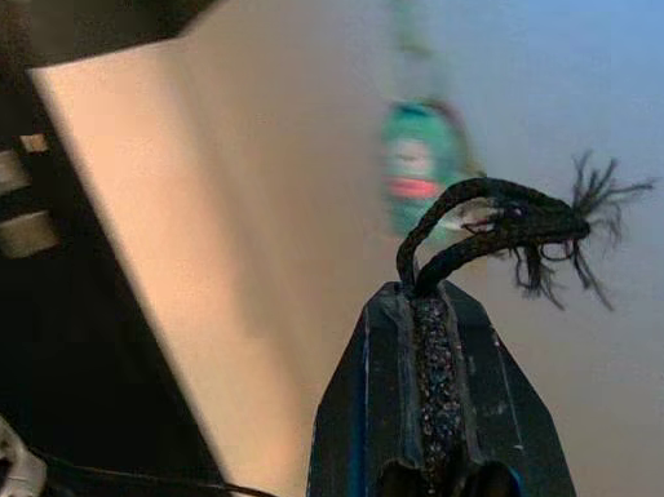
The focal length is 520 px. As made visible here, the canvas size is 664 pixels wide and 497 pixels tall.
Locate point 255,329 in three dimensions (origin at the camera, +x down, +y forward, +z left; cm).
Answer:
(13.0, 84.8, 12.2)

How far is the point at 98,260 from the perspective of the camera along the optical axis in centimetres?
84.6

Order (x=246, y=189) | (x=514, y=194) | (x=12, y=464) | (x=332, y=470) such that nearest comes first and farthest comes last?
(x=332, y=470)
(x=514, y=194)
(x=12, y=464)
(x=246, y=189)

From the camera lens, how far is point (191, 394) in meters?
0.869

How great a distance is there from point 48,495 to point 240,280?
571mm

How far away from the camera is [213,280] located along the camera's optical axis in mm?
837

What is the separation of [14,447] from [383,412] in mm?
273

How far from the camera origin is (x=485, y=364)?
8.0 centimetres

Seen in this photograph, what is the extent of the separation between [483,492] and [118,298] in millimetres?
870

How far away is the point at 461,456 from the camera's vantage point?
2.71 inches

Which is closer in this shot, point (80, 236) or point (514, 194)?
point (514, 194)

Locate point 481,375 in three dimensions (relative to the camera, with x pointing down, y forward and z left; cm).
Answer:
(1.9, 7.9, -2.3)

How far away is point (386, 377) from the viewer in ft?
0.257

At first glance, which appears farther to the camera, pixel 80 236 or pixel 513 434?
pixel 80 236

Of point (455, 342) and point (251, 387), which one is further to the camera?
point (251, 387)

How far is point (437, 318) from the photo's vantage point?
0.289ft

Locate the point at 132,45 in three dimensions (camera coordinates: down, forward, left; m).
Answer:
(-0.312, 0.808, 0.306)

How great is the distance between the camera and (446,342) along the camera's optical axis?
0.084m

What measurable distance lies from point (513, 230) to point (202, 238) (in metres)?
0.777

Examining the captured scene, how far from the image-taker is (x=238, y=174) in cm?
80.5

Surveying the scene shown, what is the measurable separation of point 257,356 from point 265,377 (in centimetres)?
3.7

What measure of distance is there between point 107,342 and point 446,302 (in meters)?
0.888

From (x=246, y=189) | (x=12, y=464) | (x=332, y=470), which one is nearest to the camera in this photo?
(x=332, y=470)
